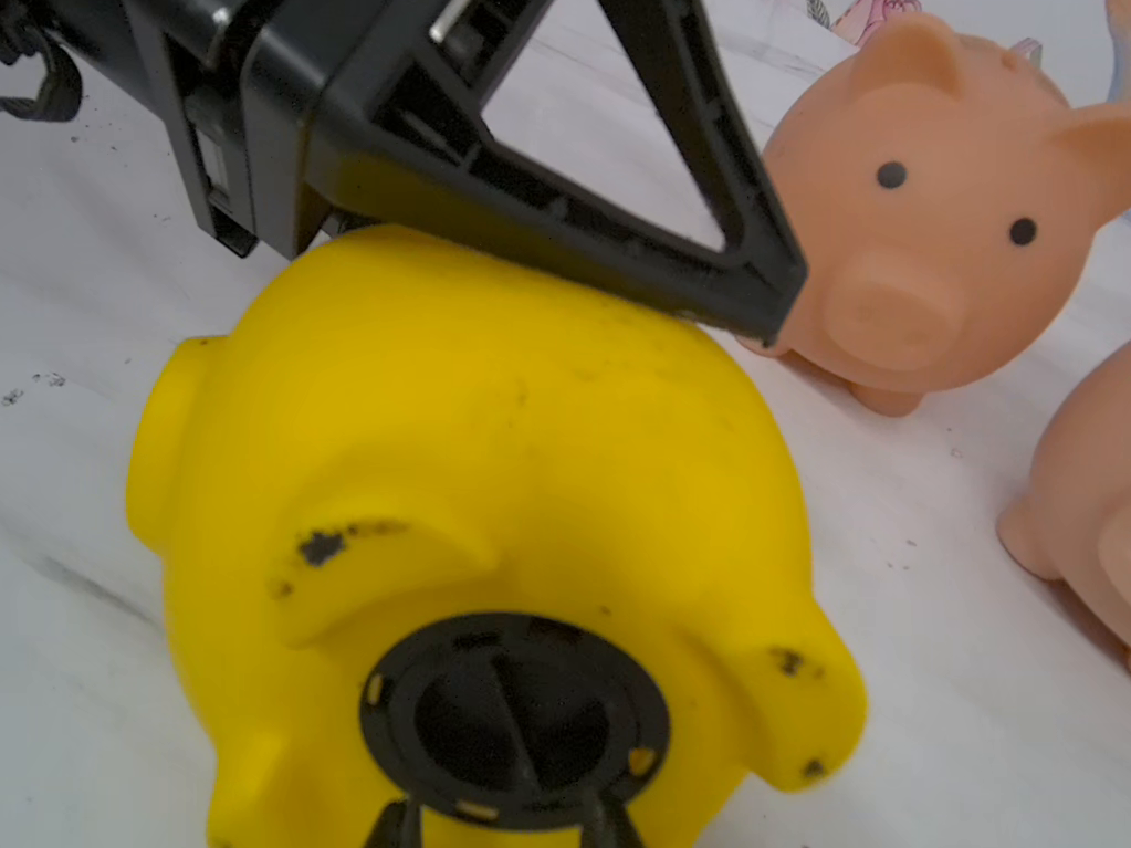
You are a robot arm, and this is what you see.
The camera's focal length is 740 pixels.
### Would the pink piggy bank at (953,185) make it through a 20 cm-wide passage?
yes

